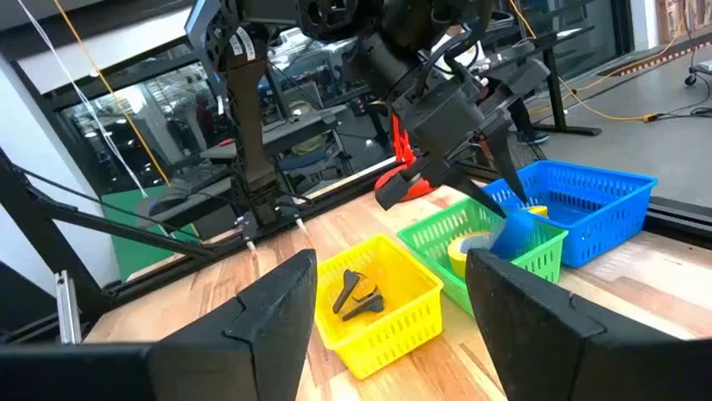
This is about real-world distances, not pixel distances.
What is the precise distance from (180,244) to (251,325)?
2.533ft

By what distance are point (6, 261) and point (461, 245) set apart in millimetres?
3223

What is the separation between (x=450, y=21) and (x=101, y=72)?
12.916ft

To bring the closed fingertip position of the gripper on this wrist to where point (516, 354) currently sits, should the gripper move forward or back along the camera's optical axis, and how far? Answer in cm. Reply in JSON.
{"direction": "back", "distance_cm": 3.0}

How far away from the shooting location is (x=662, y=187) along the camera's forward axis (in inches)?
68.93

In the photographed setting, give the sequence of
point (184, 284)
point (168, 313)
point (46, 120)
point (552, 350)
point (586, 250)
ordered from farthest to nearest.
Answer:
1. point (46, 120)
2. point (184, 284)
3. point (168, 313)
4. point (586, 250)
5. point (552, 350)

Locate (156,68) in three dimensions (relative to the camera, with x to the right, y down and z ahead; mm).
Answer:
(-1912, -1234, 3329)

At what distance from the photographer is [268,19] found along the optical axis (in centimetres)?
42.8

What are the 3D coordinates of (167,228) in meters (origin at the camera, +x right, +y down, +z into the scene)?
(-0.547, 0.077, 1.011)

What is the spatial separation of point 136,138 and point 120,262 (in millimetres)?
1150

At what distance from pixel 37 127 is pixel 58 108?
275 mm

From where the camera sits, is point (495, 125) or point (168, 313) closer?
point (495, 125)

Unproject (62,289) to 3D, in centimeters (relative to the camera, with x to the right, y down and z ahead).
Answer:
(-52.4, 15.3, 62.5)

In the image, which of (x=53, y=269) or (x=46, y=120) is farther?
(x=46, y=120)

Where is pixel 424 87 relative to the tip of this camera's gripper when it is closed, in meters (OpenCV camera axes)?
(0.043, -0.116, 0.200)

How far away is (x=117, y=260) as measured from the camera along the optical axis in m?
3.14

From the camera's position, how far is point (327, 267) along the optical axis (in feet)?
1.40

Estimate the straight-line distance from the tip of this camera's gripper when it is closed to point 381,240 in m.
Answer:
0.33

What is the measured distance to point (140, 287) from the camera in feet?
2.32

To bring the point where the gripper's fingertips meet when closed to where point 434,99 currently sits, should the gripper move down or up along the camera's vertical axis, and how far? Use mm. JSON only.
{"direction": "up", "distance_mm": 99}

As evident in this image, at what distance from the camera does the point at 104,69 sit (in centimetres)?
322.0

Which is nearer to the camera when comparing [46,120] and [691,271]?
[691,271]

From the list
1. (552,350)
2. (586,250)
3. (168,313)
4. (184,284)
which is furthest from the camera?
(184,284)

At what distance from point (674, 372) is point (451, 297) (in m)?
0.35

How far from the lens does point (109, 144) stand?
3.31 m

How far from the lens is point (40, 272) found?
252.6 cm

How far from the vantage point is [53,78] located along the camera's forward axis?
10.296 ft
